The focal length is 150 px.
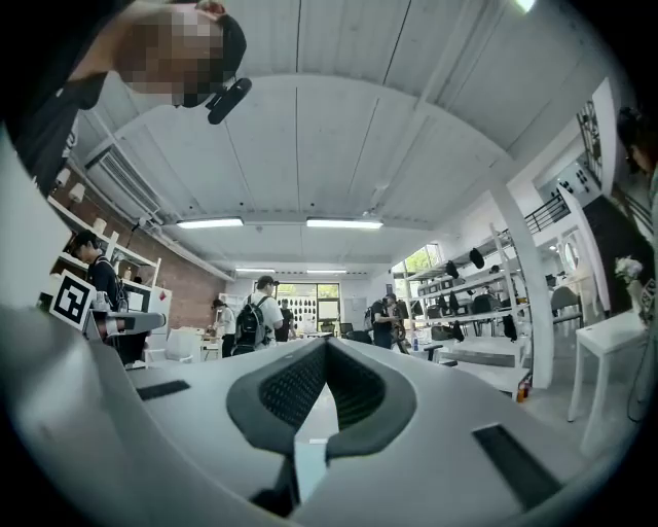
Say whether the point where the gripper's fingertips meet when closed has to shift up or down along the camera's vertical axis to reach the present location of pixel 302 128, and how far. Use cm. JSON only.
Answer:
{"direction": "up", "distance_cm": 139.4}

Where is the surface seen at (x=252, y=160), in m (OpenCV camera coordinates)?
(-0.900, -1.221, 1.577)

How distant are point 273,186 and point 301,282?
4.18m

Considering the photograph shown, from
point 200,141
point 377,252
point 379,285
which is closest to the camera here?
point 200,141

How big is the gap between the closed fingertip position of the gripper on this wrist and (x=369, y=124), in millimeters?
1852

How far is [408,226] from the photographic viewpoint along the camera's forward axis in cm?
274.6

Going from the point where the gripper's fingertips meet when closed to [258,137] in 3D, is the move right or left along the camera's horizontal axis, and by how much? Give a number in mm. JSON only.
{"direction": "left", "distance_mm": 723}

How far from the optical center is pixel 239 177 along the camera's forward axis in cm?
179.3

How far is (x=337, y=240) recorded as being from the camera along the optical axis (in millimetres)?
3552

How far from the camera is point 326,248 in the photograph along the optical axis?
396.3 cm

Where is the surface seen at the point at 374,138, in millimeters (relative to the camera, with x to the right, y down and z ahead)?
(504, -1311, 1370)

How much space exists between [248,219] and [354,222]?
1744 mm

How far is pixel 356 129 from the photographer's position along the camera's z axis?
1286 millimetres

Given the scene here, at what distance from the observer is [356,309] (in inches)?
210.89

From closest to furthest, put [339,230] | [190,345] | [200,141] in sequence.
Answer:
[200,141] → [190,345] → [339,230]

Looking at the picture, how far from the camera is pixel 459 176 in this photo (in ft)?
5.50

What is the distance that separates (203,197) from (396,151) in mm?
2846

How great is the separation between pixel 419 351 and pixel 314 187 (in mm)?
2622

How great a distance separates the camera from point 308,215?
2.58 meters

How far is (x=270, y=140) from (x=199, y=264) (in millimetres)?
4045

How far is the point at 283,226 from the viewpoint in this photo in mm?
2976

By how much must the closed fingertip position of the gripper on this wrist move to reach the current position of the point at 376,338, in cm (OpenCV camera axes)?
(79.1, 116.0, 216.4)

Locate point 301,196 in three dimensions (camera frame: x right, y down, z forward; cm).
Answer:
(-38.3, -98.1, 221.5)

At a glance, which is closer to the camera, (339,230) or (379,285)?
(339,230)

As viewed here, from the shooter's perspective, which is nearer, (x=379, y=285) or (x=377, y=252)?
(x=377, y=252)

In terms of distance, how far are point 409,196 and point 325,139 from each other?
155.5 centimetres

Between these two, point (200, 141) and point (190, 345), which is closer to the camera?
point (200, 141)
